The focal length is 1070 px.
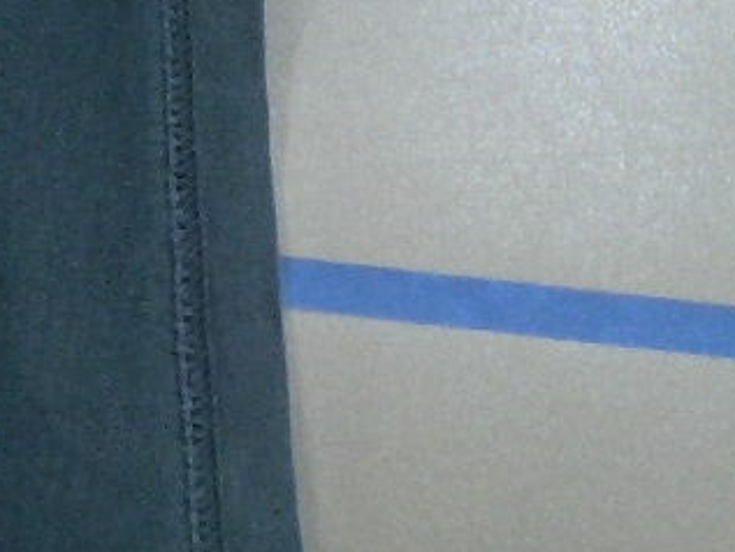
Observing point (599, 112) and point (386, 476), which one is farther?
point (599, 112)

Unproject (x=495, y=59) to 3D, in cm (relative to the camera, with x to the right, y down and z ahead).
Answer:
(2.5, -4.2, 21.5)

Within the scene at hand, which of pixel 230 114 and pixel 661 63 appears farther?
pixel 661 63

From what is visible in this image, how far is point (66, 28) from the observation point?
0.197m

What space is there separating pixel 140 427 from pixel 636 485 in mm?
88

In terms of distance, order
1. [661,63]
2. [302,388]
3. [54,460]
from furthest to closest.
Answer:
[661,63]
[302,388]
[54,460]

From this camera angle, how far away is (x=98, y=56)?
196mm

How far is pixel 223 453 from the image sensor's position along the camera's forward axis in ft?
0.579

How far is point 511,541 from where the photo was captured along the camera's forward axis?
0.190 meters

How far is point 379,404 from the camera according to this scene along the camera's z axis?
194mm

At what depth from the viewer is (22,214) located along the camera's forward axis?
0.186 meters

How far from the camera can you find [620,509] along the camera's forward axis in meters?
0.193

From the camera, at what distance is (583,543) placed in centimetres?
19.1

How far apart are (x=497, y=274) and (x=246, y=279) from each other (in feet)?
0.156

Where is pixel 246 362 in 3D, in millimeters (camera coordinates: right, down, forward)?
(-21, 15, 183)

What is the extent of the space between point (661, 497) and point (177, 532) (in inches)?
3.38

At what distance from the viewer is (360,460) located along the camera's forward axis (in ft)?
0.628

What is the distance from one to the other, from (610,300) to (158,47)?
9.6 centimetres

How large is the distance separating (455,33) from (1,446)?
0.117m

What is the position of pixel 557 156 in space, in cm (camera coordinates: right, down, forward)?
(3.6, -2.3, 21.0)

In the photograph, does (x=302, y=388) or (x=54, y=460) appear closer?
(x=54, y=460)

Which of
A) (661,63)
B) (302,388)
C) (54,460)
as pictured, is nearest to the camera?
(54,460)
